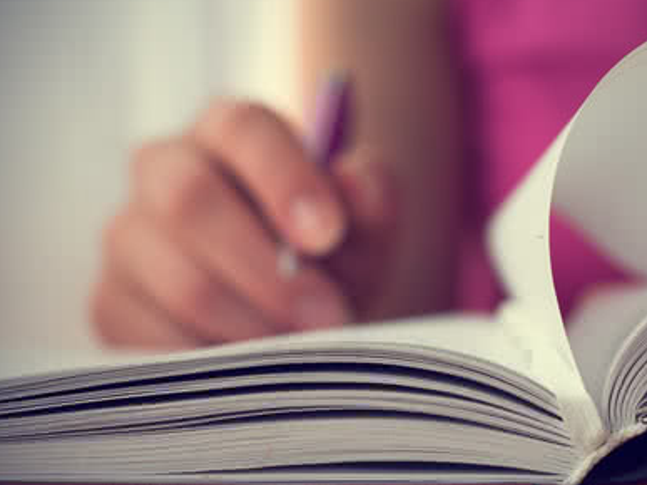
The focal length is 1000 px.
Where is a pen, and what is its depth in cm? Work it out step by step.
Location: (323, 141)
Endpoints: (285, 276), (343, 72)
Size in pixels = √((343 − 285)² + (276 − 72)²) = 212 px
Actual size ≈ 7.0 cm
Depth = focal length × actual size ÷ size in pixels = 1000 × 7.0 ÷ 212 = 33.0 cm
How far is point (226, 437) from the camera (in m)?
0.180
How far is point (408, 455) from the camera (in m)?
0.179
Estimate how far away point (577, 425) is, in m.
0.173
